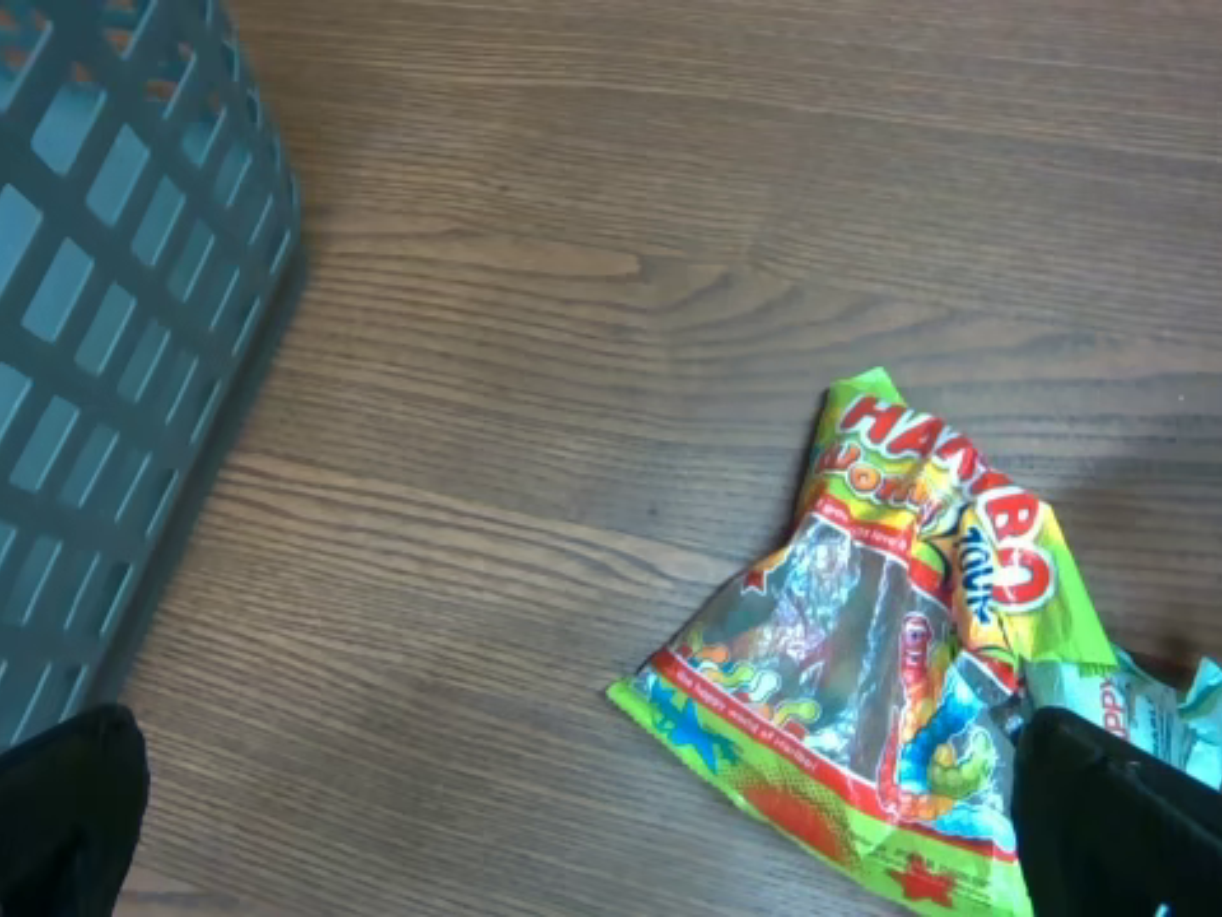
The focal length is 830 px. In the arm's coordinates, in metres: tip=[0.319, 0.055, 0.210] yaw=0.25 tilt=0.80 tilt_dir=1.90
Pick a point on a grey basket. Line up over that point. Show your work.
Grey basket: pixel (24, 199)
Going straight down, the gripper lands at: (612, 751)
Offset right in the picture ≈ -0.136 m
Offset up in the picture ≈ 0.123 m
Picture right, in the arm's axes = (cos(yaw), sin(yaw)) = (cos(0.25), sin(0.25)) = (0.969, 0.247)
Picture up, in the arm's axes = (-sin(yaw), cos(yaw)) = (-0.247, 0.969)
Move = offset right × picture right + offset up × picture up = -0.136 × (0.969, 0.247) + 0.123 × (-0.247, 0.969) = (-0.162, 0.086) m
Goal = tip + move = (0.319, 0.055) + (-0.162, 0.086) = (0.157, 0.141) m
Distance to move = √((-0.162)² + 0.086²) = 0.183 m
Lined up before the move (within 0.02 m)? 0.183 ≥ 0.02, so no
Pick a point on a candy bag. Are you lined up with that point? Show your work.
Candy bag: pixel (828, 691)
Going straight down, the gripper lands at: (612, 751)
Offset right in the picture ≈ 0.071 m
Offset up in the picture ≈ 0.019 m
Picture right, in the arm's axes = (cos(yaw), sin(yaw)) = (cos(0.25), sin(0.25)) = (0.969, 0.247)
Picture up, in the arm's axes = (-sin(yaw), cos(yaw)) = (-0.247, 0.969)
Move = offset right × picture right + offset up × picture up = 0.071 × (0.969, 0.247) + 0.019 × (-0.247, 0.969) = (0.064, 0.036) m
Goal = tip + move = (0.319, 0.055) + (0.064, 0.036) = (0.383, 0.091) m
Distance to move = √(0.064² + 0.036²) = 0.073 m
Lined up (within 0.02 m)? 0.073 ≥ 0.02, so no
